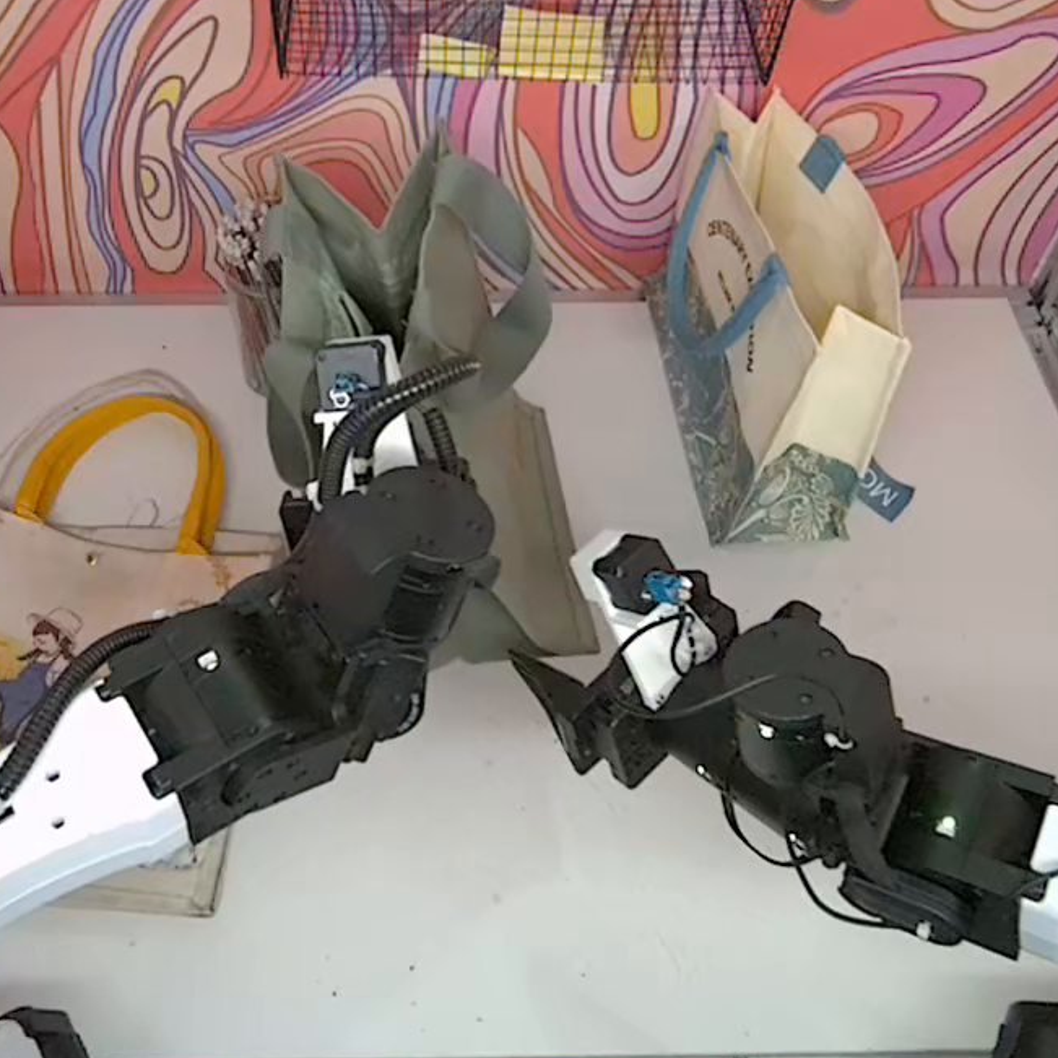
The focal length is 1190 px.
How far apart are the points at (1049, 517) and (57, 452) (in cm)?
89.3
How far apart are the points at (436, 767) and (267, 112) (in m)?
0.603
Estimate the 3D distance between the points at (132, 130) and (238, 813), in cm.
79.5
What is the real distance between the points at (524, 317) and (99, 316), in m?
0.611
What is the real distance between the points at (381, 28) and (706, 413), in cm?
45.4
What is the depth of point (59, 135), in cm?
111.9
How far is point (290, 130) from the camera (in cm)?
111.9
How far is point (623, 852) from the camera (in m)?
0.886
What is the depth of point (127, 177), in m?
1.157
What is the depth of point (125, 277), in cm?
125.4
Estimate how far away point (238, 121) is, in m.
1.106
